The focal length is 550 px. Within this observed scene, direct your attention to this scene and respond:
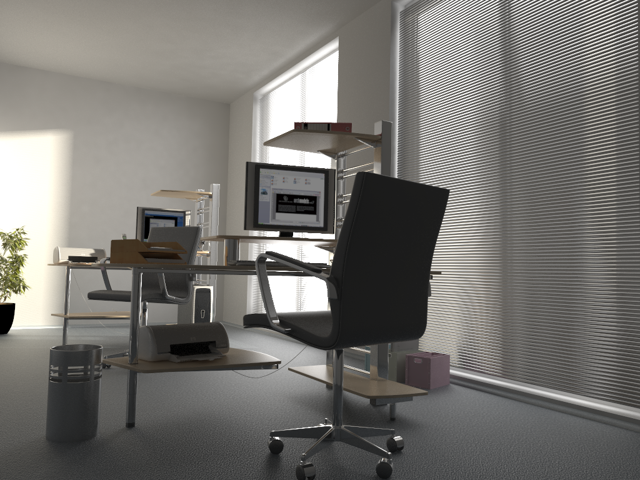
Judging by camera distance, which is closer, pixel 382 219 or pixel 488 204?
pixel 382 219

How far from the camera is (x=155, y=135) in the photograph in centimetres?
709

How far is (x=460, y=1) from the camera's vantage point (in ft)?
12.9

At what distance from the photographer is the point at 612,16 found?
2.91 meters

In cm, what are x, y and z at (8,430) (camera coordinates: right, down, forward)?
(-135, 82, 239)

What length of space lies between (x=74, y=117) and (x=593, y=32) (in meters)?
5.70

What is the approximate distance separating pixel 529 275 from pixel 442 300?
76cm

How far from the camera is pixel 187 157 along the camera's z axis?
7288 mm

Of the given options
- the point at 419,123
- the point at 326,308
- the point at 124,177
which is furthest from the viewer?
the point at 124,177

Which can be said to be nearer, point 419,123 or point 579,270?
point 579,270

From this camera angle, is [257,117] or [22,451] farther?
[257,117]

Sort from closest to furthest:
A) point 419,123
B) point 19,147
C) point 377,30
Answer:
1. point 419,123
2. point 377,30
3. point 19,147

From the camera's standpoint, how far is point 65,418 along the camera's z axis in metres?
2.25

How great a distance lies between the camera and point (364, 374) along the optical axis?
3905 millimetres

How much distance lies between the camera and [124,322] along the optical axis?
681 centimetres

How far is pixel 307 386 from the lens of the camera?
11.3ft

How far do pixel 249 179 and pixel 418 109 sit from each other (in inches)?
70.8

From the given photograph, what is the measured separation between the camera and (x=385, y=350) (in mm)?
3029

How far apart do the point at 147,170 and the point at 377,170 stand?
15.4 feet

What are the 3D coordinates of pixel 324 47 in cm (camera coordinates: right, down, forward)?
(4, -190, 546)

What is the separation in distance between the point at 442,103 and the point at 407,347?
176 centimetres

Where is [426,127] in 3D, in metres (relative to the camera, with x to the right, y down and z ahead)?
(0.80, -0.84, 4.15)

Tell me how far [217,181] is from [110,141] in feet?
4.69
